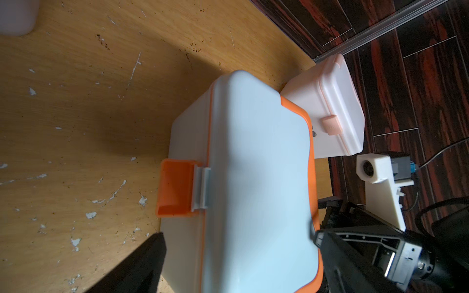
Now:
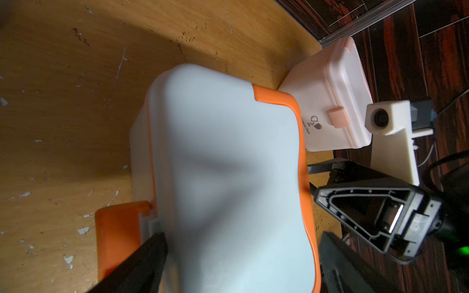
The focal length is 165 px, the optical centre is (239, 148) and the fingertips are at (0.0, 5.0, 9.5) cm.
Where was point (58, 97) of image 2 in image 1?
[79, 91]
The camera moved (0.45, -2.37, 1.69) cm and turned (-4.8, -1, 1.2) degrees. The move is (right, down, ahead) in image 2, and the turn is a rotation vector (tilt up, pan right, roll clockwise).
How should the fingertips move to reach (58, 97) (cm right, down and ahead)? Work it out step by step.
Match in image 1: (79, 91)
Lens distortion: small
Corrected for the turn = (79, 91) rotated by (4.8, 1, -1.2) degrees = (78, 80)
Disparity in x = 78 − 58 = 20 px
Pixels from centre = 78 − 239 = -161 px
Depth = (focal length × move right − pixels from centre × move ahead) ÷ disparity = (165 × 0.45 − (-161) × 1.69) ÷ 20 = (74.25 − (-272.09)) ÷ 20 = 346.34 ÷ 20 = 17.3 cm
Right of the camera ≈ -19.2 cm
Down from the camera ≈ -5.1 cm
From the fingertips = (right, down, depth) − fingertips = (-19.2, -5.1, 17.3) − (0.0, 5.0, 9.5) = (-19.2, -10.1, 7.8) cm
Between the fingers? no
